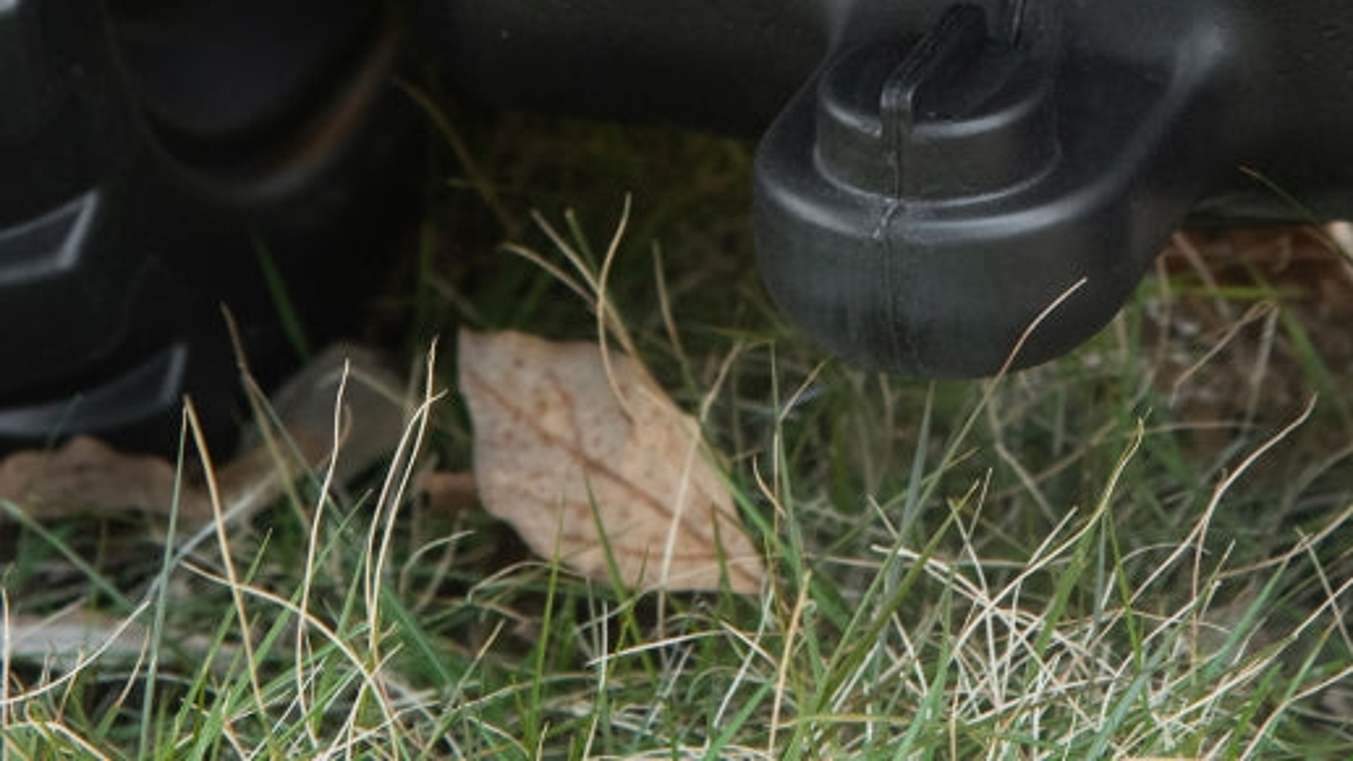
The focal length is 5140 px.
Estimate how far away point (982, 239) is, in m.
0.721
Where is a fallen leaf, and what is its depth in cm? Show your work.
Location: (600, 466)
Endpoints: (459, 343), (757, 592)
Apparent span = √((757 - 459)² + (592 - 343)²) = 388 px
Actual span ≈ 6.4 cm
Depth = focal length · actual span / apparent span = 5140 · 6.4 / 388 = 84.8 cm
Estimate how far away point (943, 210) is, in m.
0.722
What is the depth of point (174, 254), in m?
0.828
